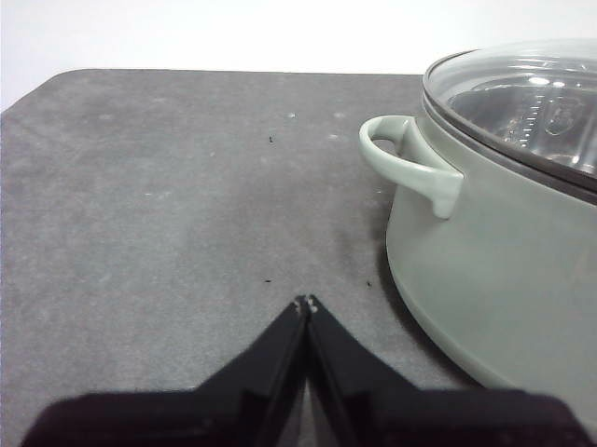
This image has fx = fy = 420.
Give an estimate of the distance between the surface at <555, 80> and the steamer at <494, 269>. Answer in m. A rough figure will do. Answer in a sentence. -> The Euclidean distance from the surface at <555, 80> to the steamer at <494, 269> measures 0.20 meters.
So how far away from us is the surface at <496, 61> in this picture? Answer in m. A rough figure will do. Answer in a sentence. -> The distance between the lens and the surface at <496, 61> is 0.31 meters.
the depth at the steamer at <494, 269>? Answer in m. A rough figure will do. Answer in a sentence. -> Relative to the camera, the steamer at <494, 269> sits at a depth of 0.19 meters.
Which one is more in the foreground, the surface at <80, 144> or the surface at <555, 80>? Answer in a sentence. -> Of the surface at <80, 144> and the surface at <555, 80>, the lower depth value goes to the surface at <555, 80>.
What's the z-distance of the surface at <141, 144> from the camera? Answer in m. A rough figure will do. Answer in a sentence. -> Measured from the camera, the surface at <141, 144> is 0.49 meters away.
